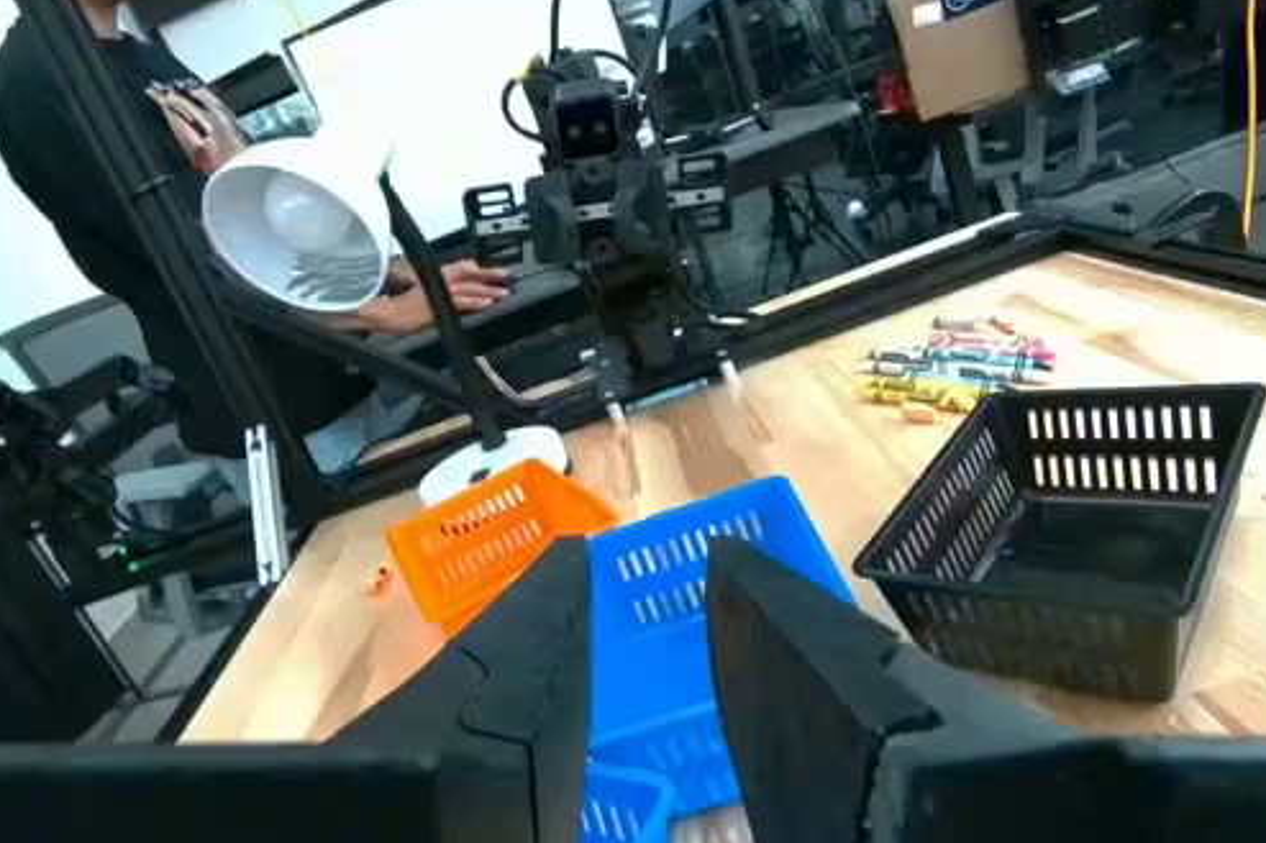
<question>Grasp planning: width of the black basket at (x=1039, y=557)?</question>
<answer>0.117 m</answer>
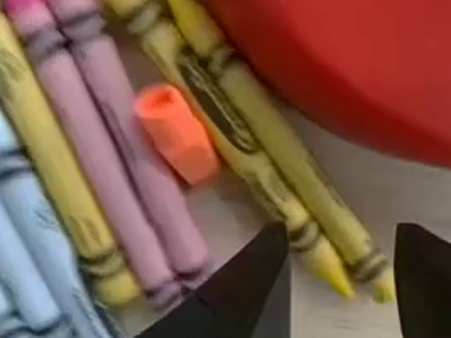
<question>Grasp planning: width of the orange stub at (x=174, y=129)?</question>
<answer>0.012 m</answer>
